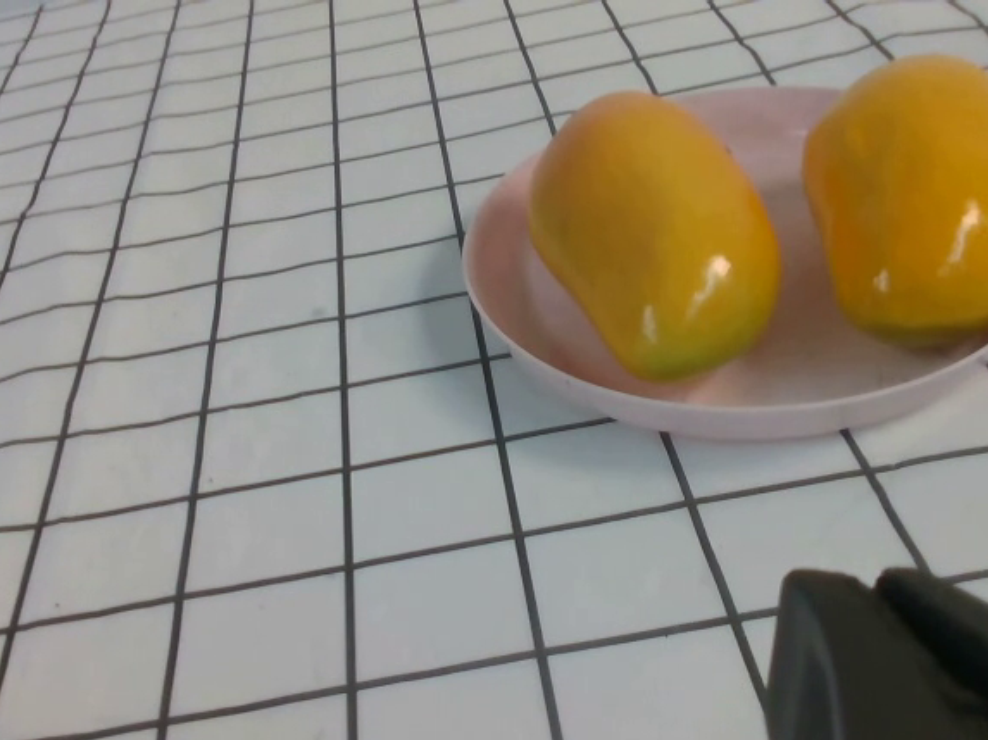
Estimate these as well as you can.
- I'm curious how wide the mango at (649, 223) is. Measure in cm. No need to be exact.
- 6cm
